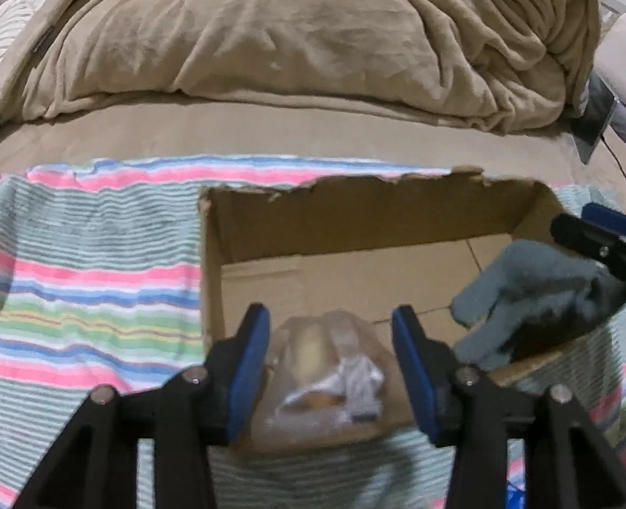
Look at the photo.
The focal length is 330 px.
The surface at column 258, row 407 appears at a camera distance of eleven centimetres.
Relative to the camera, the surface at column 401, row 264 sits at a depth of twenty-three centimetres.
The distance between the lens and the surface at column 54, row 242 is twenty centimetres.
